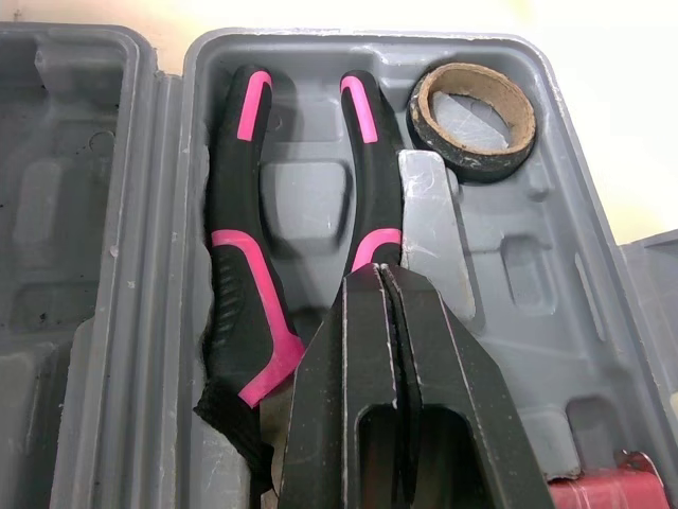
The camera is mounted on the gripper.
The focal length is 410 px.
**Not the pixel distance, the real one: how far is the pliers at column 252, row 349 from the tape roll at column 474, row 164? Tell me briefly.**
About 0.083 m.

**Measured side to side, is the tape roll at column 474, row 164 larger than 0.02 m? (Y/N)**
Y

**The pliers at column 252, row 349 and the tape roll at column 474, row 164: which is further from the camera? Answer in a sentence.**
The tape roll is the more distant one.

